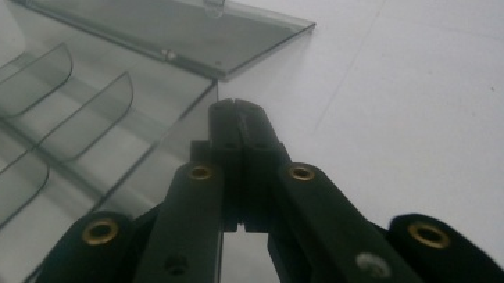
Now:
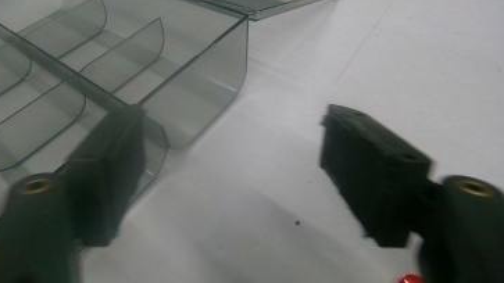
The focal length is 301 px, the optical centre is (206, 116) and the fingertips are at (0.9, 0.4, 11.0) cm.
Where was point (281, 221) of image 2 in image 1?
out of view
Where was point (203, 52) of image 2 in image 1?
[169, 129]
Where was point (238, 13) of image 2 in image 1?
[206, 77]
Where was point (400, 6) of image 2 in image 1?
[374, 41]
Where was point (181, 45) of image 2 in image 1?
[152, 96]
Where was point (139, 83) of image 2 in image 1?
[109, 141]
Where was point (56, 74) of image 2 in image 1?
[17, 139]
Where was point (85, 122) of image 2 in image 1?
[49, 193]
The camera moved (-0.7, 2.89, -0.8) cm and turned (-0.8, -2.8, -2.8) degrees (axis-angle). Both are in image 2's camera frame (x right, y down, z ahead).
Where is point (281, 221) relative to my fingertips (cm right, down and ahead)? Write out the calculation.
In image 1: out of view, so can't triangulate
Depth by eye: about 11.8 cm
Right of the camera = (x - centre x) * depth / focal length = (281 - 206) * 11.8 / 301 = 2.9 cm
Down from the camera = (y - centre y) * depth / focal length = (221 - 116) * 11.8 / 301 = 4.1 cm
Offset = (right, down, depth) - fingertips = (2.9, 4.1, 11.8) - (0.9, 0.4, 11.0) = (2.0, 3.7, 0.8) cm
Between the fingers? no
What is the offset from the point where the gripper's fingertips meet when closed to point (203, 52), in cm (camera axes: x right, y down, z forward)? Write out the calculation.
In image 1: (169, 129)
Lens distortion: small
Without the rotation = (169, 129) rotated by (0.8, 2.8, 2.8) degrees = (183, 123)
Shift in y = 123 - 52 = 71 px
Pixels from centre = 123 - 116 = 7 px
Depth = (focal length * move down - pixels from centre * move ahead) / shift = (301 * 2.89 - 7 * (-0.8)) / 71 = (869.89 - (-5.6)) / 71 = 875.49 / 71 = 12.3 cm
Right of the camera = (x - centre x) * depth / focal length = (203 - 206) * 12.3 / 301 = -0.1 cm
Down from the camera = (y - centre y) * depth / focal length = (52 - 116) * 12.3 / 301 = -2.6 cm
Offset = (right, down, depth) - fingertips = (-0.1, -2.6, 12.3) - (0.9, 0.4, 11.0) = (-1.0, -3.0, 1.3) cm
Between the fingers? no
